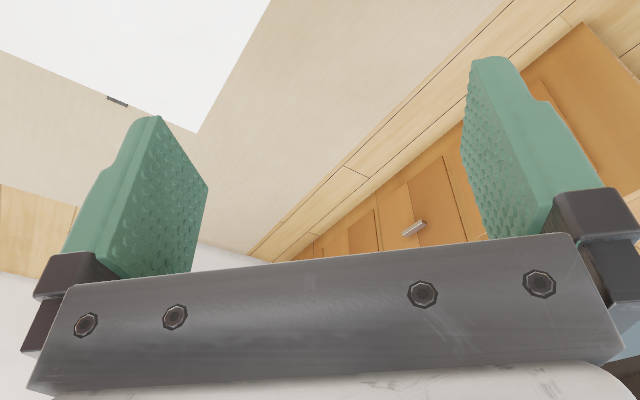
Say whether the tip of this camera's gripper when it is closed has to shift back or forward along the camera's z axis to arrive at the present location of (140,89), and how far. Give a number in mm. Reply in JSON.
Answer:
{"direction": "forward", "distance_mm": 470}

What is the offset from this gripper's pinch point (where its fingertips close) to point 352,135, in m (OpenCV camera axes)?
(0.110, -0.195, 1.159)

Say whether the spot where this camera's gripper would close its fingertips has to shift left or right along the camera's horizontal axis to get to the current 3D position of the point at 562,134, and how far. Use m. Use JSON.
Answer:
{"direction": "right", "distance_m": 0.054}

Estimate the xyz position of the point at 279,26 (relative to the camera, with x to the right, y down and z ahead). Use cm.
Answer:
(-10.5, -44.9, 99.0)

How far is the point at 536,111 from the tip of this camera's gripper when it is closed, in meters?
0.065

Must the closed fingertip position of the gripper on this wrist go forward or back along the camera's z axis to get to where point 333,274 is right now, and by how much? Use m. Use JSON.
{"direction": "back", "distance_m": 0.062}

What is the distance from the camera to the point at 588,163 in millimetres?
79

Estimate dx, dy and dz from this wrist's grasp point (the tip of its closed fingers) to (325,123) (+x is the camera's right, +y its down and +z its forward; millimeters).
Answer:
(18, -227, 1117)

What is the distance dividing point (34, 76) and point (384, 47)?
998 mm

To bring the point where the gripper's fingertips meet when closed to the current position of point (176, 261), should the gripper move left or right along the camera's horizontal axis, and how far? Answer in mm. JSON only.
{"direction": "left", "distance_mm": 45}

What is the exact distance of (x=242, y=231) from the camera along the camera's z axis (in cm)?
173.7

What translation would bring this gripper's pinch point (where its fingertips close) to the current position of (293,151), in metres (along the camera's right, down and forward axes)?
(-0.093, -0.148, 1.215)

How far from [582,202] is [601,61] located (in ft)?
3.595

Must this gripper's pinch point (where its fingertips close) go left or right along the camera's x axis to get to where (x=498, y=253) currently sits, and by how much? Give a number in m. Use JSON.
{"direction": "right", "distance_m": 0.030}

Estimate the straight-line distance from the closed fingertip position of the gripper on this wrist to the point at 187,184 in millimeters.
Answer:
48

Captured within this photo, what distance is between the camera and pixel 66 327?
7.1cm

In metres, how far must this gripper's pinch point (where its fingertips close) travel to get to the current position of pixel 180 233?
0.056

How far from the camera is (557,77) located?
99.9 centimetres

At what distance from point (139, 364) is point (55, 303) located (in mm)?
35

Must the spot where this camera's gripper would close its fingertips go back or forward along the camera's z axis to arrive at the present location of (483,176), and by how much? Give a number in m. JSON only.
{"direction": "back", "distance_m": 0.020}
